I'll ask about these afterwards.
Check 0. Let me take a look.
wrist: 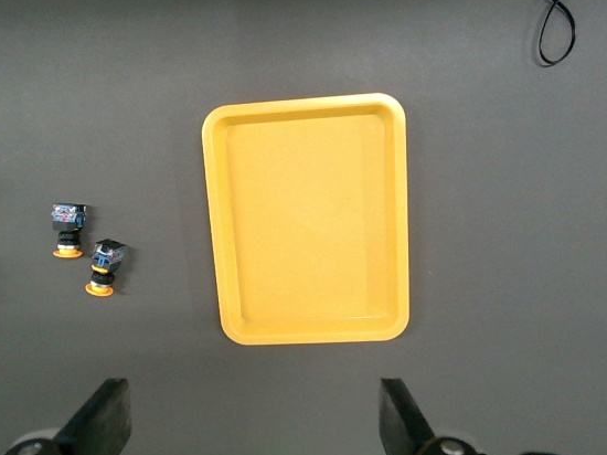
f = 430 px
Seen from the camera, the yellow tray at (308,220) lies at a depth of 60.1cm.
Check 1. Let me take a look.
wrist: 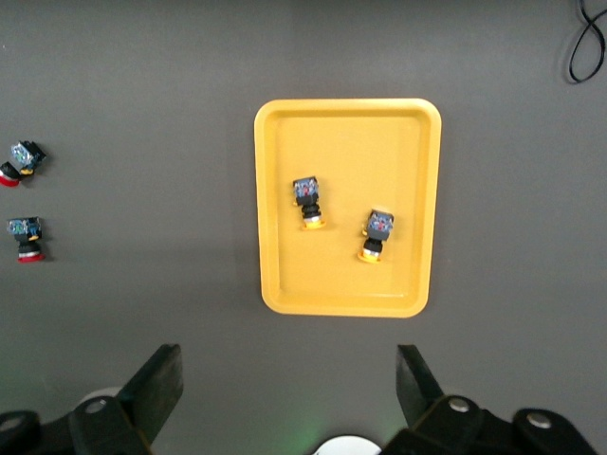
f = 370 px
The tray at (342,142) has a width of 26.6cm.
